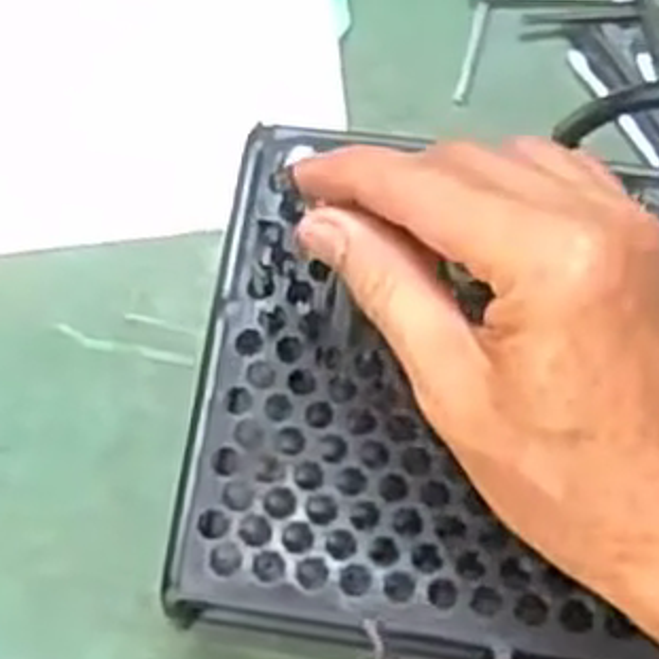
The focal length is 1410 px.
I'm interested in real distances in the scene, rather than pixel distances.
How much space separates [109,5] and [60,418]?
0.525ft

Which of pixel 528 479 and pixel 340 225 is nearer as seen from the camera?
pixel 528 479

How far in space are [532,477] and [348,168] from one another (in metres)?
0.087

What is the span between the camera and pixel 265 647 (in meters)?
0.443

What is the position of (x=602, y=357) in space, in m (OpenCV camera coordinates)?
(0.059, 0.006, 0.305)

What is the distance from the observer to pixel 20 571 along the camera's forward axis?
1.474 feet

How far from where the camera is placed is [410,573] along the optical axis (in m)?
0.385

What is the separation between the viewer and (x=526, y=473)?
318 mm

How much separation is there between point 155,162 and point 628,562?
0.258 m

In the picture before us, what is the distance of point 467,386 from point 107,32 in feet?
0.848

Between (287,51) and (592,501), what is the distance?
0.258 metres

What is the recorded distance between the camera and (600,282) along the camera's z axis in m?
0.302

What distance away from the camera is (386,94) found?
0.507 meters

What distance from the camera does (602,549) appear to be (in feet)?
1.032

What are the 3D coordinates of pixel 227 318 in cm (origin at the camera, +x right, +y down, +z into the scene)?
(-3.0, -0.3, 41.3)

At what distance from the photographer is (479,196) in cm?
32.2

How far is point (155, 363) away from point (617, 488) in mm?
210

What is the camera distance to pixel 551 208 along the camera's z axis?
31.3 cm

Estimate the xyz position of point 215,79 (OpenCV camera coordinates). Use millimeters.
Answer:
(-42, -92, 516)
